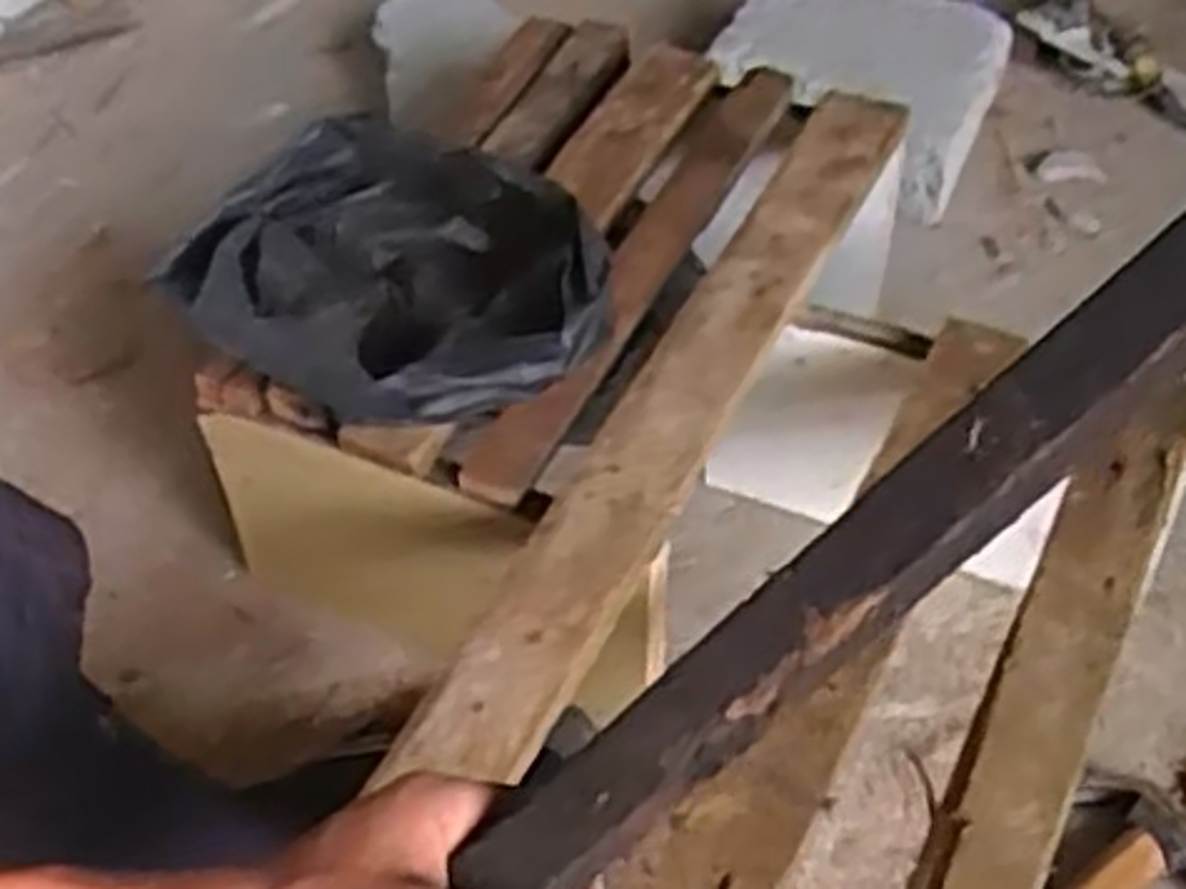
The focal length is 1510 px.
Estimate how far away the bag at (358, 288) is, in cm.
72.0
